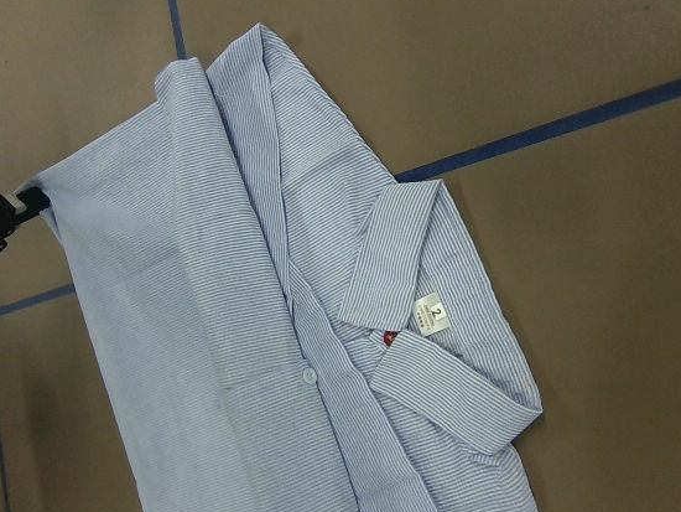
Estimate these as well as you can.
The point at (354, 422) appears at a camera distance of 41.6 centimeters.
The point at (427, 257) sits 39.4 centimeters from the camera.
The depth at the point at (540, 32) is 35.6 centimeters.
The distance from the camera to the point at (37, 53) is 64.0 centimeters.
The depth at the point at (294, 205) is 45.7 centimeters.
